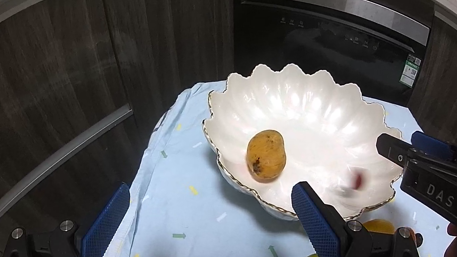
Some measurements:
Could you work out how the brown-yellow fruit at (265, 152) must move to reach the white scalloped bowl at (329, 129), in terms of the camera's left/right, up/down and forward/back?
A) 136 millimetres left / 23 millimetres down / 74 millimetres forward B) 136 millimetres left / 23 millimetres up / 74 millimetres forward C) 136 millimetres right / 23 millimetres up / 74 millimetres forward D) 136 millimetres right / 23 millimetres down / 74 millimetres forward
C
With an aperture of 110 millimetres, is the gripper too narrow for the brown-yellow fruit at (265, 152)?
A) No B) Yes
A
